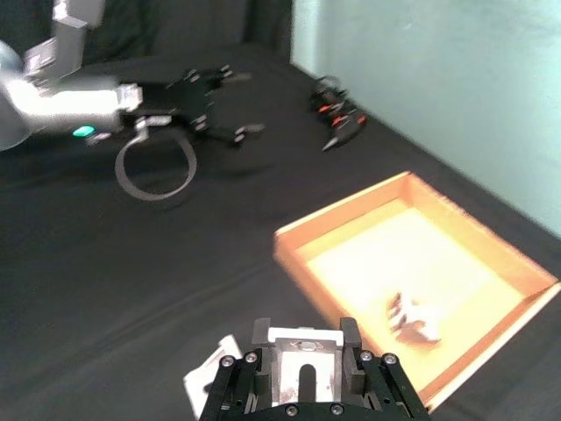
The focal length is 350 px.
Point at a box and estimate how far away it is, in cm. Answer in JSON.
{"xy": [396, 236], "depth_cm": 41.4}
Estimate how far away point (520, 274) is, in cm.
36.2
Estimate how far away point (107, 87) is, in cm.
34.2
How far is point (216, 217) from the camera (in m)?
0.412
